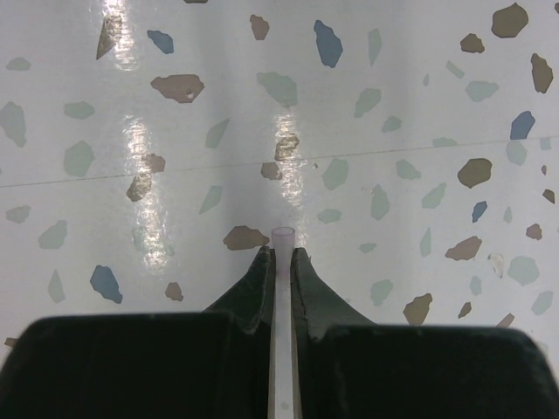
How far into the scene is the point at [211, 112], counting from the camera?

14.8 centimeters.

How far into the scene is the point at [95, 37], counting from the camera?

13.6 centimeters.

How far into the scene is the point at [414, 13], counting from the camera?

15.3 centimeters.

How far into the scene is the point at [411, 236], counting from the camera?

17.5 centimeters.

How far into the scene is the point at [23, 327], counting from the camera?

15.5 centimeters.

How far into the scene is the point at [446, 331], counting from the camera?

3.3 centimeters.

